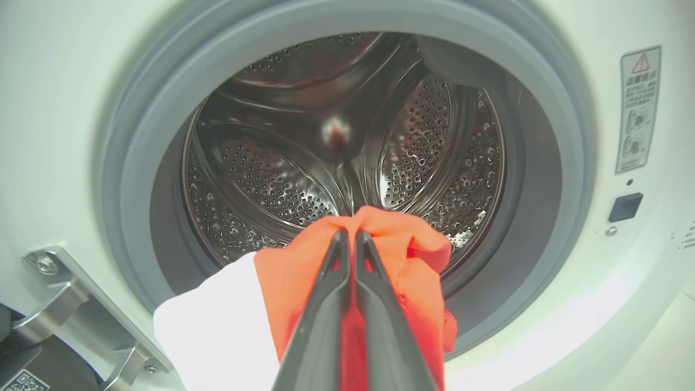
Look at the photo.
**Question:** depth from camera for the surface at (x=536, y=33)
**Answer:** 12.1 centimetres

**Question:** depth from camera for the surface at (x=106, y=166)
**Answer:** 13.9 centimetres

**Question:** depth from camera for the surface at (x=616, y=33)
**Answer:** 12.6 centimetres

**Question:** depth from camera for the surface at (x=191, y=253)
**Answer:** 23.4 centimetres

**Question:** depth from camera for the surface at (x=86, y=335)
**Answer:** 19.4 centimetres

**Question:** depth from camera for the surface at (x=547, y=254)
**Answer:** 20.7 centimetres

